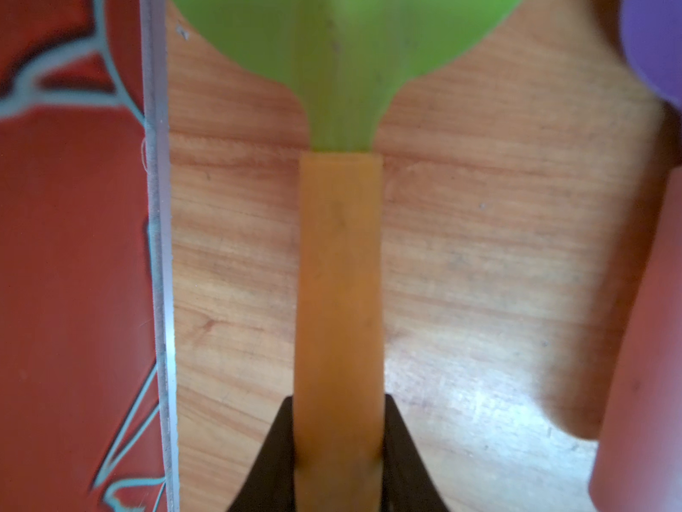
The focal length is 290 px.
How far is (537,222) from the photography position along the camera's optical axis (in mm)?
93

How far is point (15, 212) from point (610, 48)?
201 mm

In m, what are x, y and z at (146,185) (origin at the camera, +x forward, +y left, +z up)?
(0.158, 0.109, 0.037)

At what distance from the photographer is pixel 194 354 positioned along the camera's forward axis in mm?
135

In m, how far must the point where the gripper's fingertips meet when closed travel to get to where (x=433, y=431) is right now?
0.05

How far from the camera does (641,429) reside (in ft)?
0.28

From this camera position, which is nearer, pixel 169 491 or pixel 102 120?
pixel 102 120

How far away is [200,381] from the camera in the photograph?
0.14 metres

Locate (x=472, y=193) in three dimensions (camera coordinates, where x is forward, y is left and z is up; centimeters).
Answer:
(9.5, -4.3, 1.9)

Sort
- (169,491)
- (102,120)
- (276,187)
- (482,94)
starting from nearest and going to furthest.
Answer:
(482,94) → (276,187) → (102,120) → (169,491)

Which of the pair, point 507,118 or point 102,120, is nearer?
point 507,118

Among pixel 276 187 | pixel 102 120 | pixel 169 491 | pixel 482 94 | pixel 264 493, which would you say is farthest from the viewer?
pixel 169 491

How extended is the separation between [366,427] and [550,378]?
0.08m

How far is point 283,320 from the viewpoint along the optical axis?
123mm

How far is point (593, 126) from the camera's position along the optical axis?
8.4 centimetres

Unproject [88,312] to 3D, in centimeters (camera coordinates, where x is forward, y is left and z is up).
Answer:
(14.2, 12.7, -2.6)

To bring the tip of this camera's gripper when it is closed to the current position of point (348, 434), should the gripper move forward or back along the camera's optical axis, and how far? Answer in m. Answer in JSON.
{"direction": "back", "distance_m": 0.028}

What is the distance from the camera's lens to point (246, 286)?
12.2 cm

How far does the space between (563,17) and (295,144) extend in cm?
8.4

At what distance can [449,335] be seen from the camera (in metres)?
0.11

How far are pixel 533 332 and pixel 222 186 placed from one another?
125mm

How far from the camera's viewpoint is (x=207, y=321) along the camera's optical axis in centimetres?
12.9

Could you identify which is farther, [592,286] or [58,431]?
[58,431]

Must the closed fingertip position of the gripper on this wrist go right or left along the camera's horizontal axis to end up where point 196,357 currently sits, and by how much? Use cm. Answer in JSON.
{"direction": "left", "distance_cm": 6.7}

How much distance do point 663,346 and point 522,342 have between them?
0.112 feet

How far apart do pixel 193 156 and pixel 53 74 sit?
6.1 cm

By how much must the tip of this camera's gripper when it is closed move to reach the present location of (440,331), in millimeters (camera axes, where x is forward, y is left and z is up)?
(13, -39, 21)
